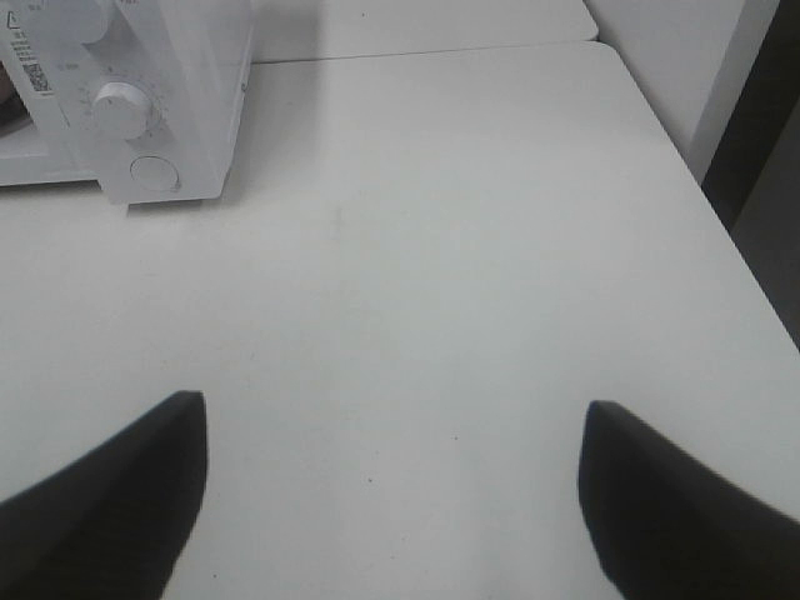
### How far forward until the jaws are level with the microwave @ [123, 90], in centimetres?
35.4 centimetres along the approach axis.

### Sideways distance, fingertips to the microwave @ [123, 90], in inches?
7.2 inches to the left, more or less.

